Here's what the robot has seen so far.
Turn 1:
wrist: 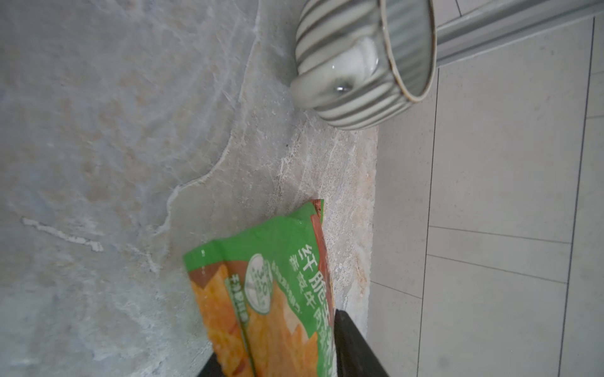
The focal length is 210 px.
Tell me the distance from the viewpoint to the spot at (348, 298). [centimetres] 24.7 cm from the camera.
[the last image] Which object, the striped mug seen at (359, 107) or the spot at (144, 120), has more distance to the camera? the striped mug seen at (359, 107)
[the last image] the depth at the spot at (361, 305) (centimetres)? Approximately 26.7 cm.
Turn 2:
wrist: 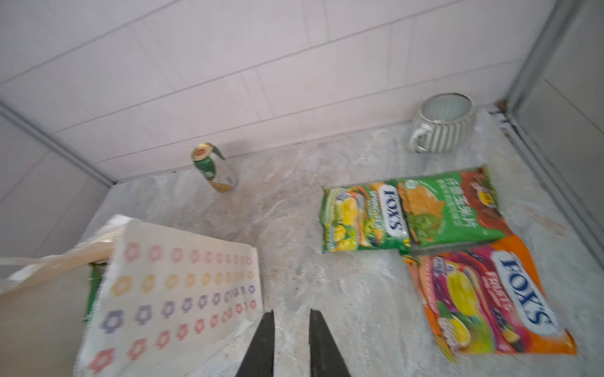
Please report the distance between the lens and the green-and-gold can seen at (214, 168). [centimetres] Estimated at 49.2 cm.
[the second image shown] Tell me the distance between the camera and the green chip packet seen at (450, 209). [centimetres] The depth is 34.7 cm.
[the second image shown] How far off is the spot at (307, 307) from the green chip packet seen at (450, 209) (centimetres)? Just about 28.1 cm.
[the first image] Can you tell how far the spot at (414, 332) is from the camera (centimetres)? I'd estimate 30.0 cm.
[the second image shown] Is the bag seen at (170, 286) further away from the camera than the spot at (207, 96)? No.
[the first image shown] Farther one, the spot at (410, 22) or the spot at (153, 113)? The spot at (410, 22) is deeper.
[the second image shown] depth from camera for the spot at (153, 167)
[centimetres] It's roughly 73.0 cm from the lens.
